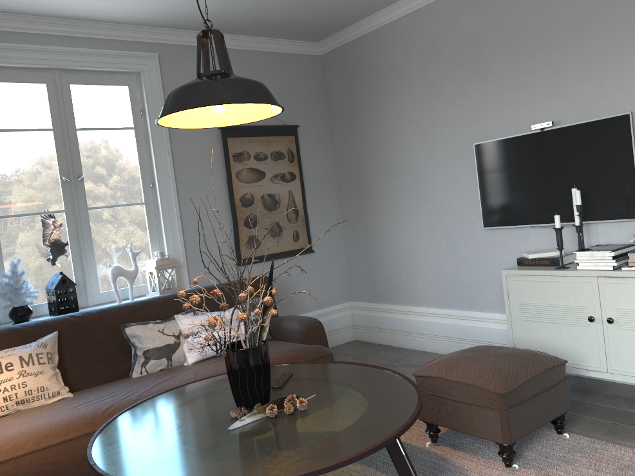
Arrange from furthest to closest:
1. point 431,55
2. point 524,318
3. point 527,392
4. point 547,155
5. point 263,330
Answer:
1. point 431,55
2. point 547,155
3. point 524,318
4. point 527,392
5. point 263,330

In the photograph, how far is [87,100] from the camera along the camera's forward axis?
4.01 meters

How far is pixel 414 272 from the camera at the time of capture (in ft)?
15.3

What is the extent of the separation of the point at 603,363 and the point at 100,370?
2.77m

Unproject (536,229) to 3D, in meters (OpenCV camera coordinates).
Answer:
(1.44, -0.05, 3.77)

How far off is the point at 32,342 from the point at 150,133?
1789 millimetres

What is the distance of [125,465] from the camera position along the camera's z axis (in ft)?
6.27

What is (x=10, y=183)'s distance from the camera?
370 centimetres

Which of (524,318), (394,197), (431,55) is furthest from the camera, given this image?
(394,197)

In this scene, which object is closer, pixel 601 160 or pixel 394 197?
pixel 601 160

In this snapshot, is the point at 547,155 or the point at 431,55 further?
the point at 431,55

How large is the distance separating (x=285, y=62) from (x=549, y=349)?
3.22 meters

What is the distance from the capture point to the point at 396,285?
4.86 m

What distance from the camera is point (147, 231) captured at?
424 cm

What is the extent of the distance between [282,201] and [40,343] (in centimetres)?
235

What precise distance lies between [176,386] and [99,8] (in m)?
2.53

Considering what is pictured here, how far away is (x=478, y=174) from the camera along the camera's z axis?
401 centimetres

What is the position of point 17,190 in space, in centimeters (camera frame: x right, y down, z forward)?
(-197, -31, 372)

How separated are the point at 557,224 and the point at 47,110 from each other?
3325 mm

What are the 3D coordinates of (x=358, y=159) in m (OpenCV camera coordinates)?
(0.36, -0.69, 5.03)

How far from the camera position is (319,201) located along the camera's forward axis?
17.0ft

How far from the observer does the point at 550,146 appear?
3.57 meters

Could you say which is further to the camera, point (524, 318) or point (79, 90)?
point (79, 90)
